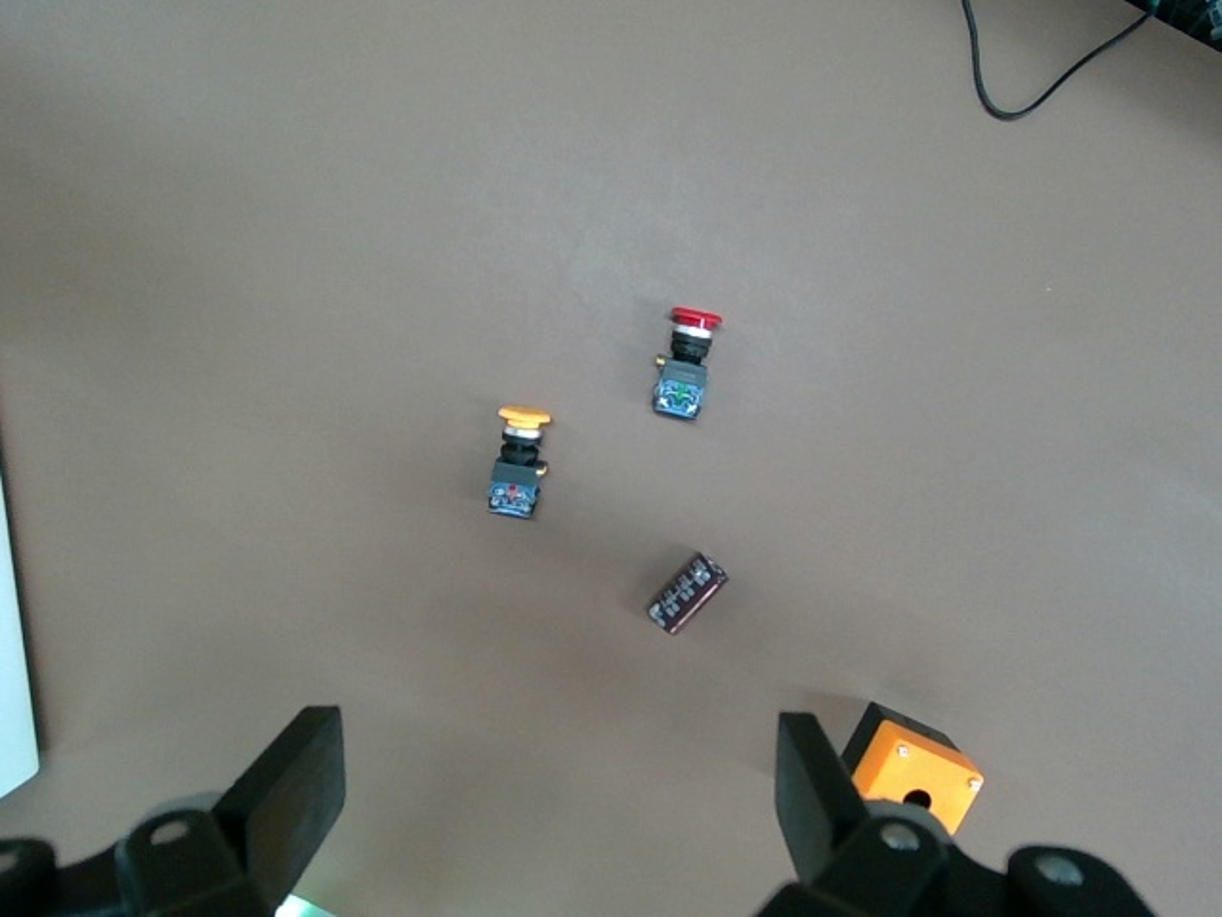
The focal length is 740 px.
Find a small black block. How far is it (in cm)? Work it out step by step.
Position in the image: (690, 593)
Endpoints: (655, 623), (715, 564)
Size in the image = √((715 - 655)² + (623 - 564)²) = 84 px
Actual size ≈ 6.4 cm
Distance = focal length × actual size / size in the image = 740 × 6.4 / 84 = 56.4 cm
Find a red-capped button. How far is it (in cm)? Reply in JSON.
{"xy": [686, 363], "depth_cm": 53.4}
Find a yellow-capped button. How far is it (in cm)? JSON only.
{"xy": [518, 459], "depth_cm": 55.1}
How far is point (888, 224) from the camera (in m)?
0.54
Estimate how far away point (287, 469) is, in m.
0.58
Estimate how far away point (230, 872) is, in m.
0.10
